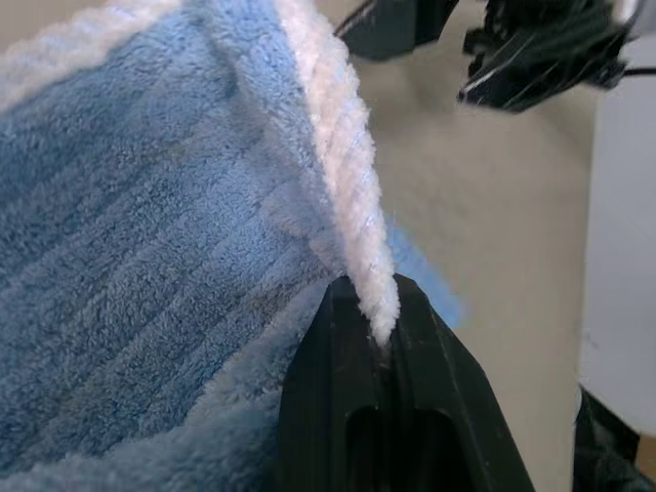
<question>Give me the range from the camera to the point at <23, 365>. I need it in metres. Reply in plain English.</question>
<answer>I'd estimate 0.077m.</answer>
<question>Give me the range from the camera to the point at <480, 384>. I need it in metres. Reply in plain English.</question>
<answer>I'd estimate 0.064m.</answer>
<question>Give me the range from the camera to the point at <217, 329>. I need it in metres. Reply in plain English.</question>
<answer>I'd estimate 0.093m.</answer>
<question>Give me the range from the camera to the point at <524, 54>. I need it in metres. Reply in plain English.</question>
<answer>I'd estimate 0.138m.</answer>
